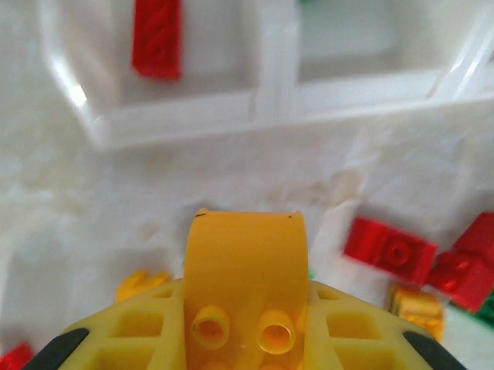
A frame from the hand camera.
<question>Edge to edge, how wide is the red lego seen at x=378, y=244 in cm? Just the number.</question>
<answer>3.0</answer>
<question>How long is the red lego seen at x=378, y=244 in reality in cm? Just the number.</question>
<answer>6.0</answer>
